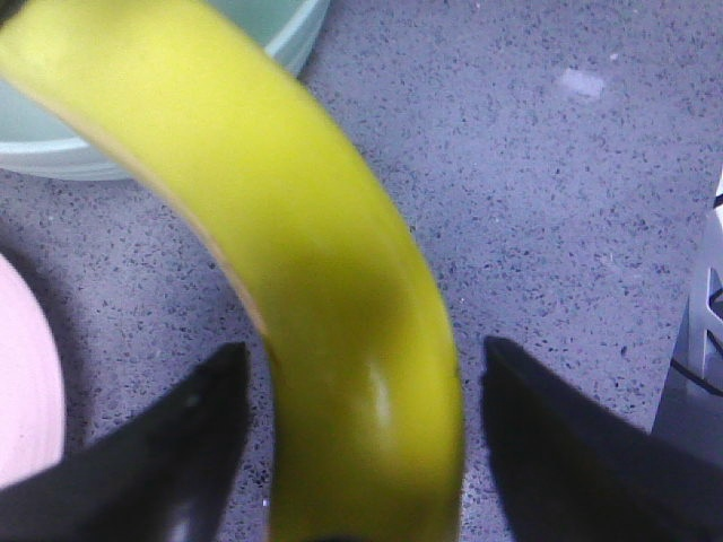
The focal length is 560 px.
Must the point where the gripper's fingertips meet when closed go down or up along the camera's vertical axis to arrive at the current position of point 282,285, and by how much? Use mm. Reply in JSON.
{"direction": "up", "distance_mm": 26}

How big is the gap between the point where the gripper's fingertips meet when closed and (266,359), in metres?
0.13

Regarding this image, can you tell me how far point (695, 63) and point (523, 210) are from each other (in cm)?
12.5

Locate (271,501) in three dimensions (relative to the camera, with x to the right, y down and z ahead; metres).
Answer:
(-0.018, 0.051, 0.114)

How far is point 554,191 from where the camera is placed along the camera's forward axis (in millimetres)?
266

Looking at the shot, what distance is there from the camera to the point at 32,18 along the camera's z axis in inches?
3.77

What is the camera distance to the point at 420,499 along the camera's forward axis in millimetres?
101

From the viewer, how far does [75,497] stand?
0.06m

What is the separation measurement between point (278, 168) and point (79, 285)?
186 mm

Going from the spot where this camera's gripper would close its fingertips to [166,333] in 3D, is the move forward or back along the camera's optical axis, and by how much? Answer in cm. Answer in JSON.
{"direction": "forward", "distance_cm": 12.5}

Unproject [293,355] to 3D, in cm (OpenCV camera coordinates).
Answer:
(-1.3, 2.0, 10.3)

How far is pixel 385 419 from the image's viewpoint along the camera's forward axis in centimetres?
10.0

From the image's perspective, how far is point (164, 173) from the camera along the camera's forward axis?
100mm

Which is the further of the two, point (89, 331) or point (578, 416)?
point (89, 331)

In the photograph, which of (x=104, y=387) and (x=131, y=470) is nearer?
(x=131, y=470)

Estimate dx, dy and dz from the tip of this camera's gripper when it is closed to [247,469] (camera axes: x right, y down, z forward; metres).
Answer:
(-0.046, 0.057, 0.112)

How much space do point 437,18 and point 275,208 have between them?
232 mm

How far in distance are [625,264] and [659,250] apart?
0.059ft

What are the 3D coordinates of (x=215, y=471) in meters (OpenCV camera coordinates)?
(-0.029, 0.044, 0.111)

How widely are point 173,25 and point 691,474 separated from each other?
0.10 meters

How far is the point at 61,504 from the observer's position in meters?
0.06

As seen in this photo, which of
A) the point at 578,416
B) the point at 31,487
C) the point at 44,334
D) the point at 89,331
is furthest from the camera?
the point at 89,331

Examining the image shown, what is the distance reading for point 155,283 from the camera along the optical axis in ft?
0.81

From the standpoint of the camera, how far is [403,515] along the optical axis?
0.331 feet

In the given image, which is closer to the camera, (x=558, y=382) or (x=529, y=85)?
(x=558, y=382)

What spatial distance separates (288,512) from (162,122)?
2.99 inches

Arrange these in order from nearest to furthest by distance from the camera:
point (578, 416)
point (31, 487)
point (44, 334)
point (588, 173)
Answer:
1. point (31, 487)
2. point (578, 416)
3. point (44, 334)
4. point (588, 173)
